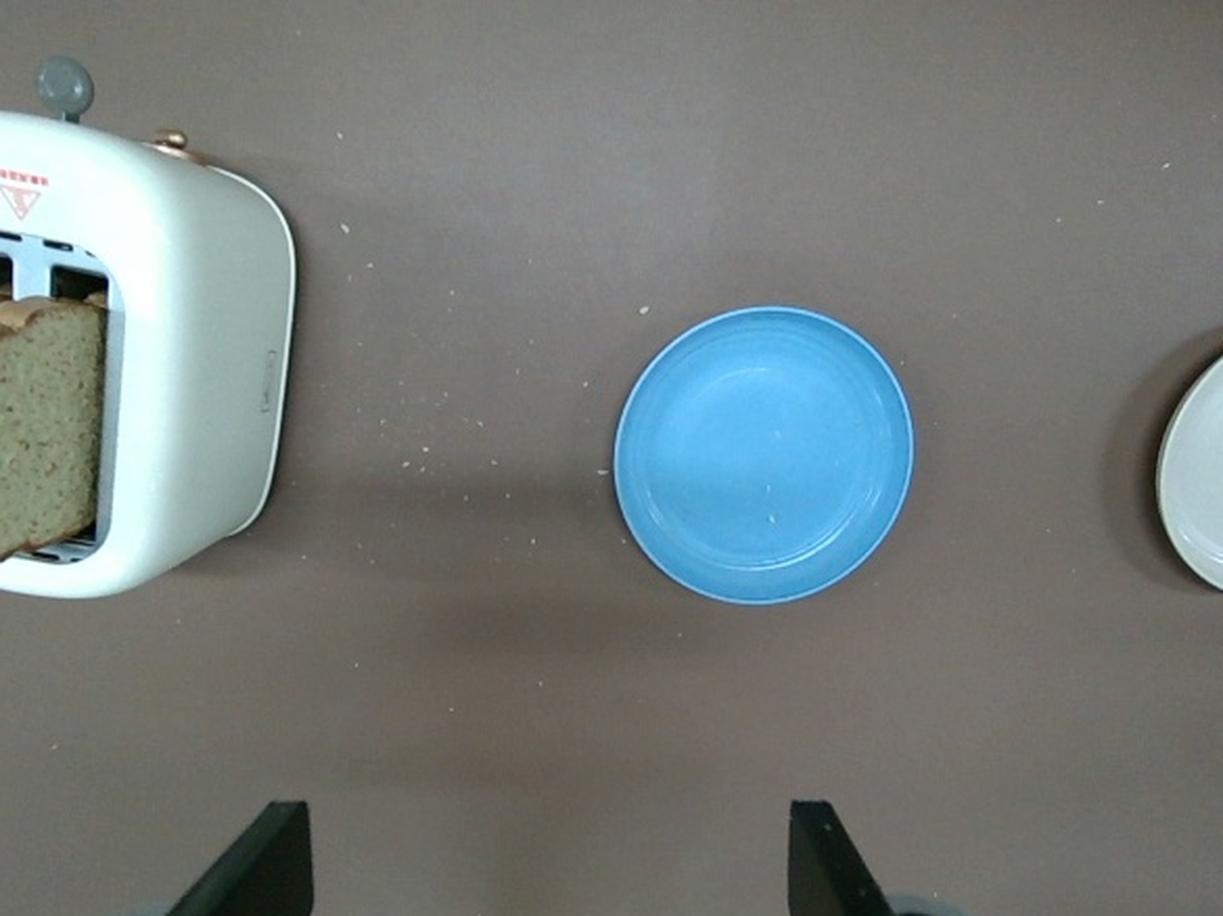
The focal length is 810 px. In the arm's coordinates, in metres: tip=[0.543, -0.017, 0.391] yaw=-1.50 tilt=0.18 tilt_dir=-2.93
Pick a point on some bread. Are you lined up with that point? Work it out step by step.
Bread: at (15, 375)
Spot straight below the gripper: (574, 448)
Offset right in the image ≈ -0.225 m
Offset up in the image ≈ 0.074 m
Image right, in the arm's axes = (cos(yaw), sin(yaw)) = (cos(-1.50), sin(-1.50)) = (0.071, -0.997)
Image up, in the arm's axes = (-sin(yaw), cos(yaw)) = (0.997, 0.071)
Move = offset right * image right + offset up * image up = -0.225 * (0.071, -0.997) + 0.074 * (0.997, 0.071) = (0.058, 0.230) m
New position = tip + move = (0.543, -0.017) + (0.058, 0.230) = (0.601, 0.213) m
Length of the move = sqrt(0.058^2 + 0.230^2) = 0.237 m
Lined up (within 0.02 m)? 0.237 >= 0.02, so no
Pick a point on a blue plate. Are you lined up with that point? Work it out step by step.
Blue plate: at (762, 465)
Spot straight below the gripper: (574, 448)
Offset right in the image ≈ 0.126 m
Offset up in the image ≈ -0.013 m
Image right, in the arm's axes = (cos(yaw), sin(yaw)) = (cos(-1.50), sin(-1.50)) = (0.071, -0.997)
Image up, in the arm's axes = (-sin(yaw), cos(yaw)) = (0.997, 0.071)
Move = offset right * image right + offset up * image up = 0.126 * (0.071, -0.997) + (-0.013) * (0.997, 0.071) = (-0.004, -0.127) m
New position = tip + move = (0.543, -0.017) + (-0.004, -0.127) = (0.539, -0.144) m
Length of the move = sqrt((-0.004)^2 + (-0.127)^2) = 0.127 m
Lined up (within 0.02 m)? 0.127 >= 0.02, so no
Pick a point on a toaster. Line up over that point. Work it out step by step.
Toaster: at (51, 208)
Spot straight below the gripper: (574, 448)
Offset right in the image ≈ -0.225 m
Offset up in the image ≈ 0.143 m
Image right, in the arm's axes = (cos(yaw), sin(yaw)) = (cos(-1.50), sin(-1.50)) = (0.071, -0.997)
Image up, in the arm's axes = (-sin(yaw), cos(yaw)) = (0.997, 0.071)
Move = offset right * image right + offset up * image up = -0.225 * (0.071, -0.997) + 0.143 * (0.997, 0.071) = (0.127, 0.234) m
New position = tip + move = (0.543, -0.017) + (0.127, 0.234) = (0.670, 0.217) m
Length of the move = sqrt(0.127^2 + 0.234^2) = 0.266 m
Lined up before the move (within 0.02 m)? 0.266 >= 0.02, so no
